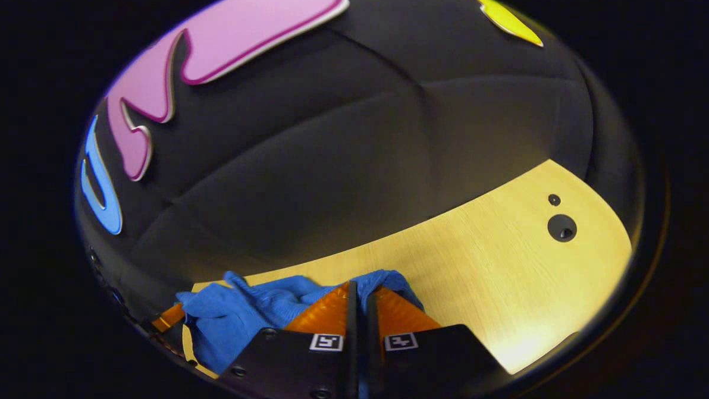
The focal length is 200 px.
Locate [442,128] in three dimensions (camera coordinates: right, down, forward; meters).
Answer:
(0.091, -0.083, 0.170)

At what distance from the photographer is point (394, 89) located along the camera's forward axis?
0.136 m

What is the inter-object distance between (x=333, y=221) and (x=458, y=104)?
0.713 ft

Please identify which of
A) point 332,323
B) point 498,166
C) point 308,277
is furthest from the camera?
point 308,277

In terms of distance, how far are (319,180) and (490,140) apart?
0.220m

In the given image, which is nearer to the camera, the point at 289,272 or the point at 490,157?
the point at 490,157

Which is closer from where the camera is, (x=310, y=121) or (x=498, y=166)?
(x=310, y=121)

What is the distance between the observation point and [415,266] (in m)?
0.238

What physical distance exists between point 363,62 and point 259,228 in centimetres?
24.9

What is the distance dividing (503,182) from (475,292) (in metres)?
0.215

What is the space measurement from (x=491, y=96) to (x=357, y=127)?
0.161 meters

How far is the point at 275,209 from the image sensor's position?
0.214 metres

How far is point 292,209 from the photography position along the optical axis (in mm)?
219

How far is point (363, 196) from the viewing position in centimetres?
22.0

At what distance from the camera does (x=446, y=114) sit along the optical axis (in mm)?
158

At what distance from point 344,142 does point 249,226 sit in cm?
18.0

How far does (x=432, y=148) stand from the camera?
18.7 centimetres

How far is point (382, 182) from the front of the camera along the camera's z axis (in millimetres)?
209

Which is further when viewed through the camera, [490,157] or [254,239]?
[254,239]

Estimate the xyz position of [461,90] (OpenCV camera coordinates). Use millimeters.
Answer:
(107, -123, 137)

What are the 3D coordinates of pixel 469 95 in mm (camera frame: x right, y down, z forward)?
(119, -122, 140)

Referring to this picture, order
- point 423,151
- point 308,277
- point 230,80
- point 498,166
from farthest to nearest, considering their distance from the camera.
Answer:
point 308,277, point 498,166, point 423,151, point 230,80

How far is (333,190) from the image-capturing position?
0.207 metres
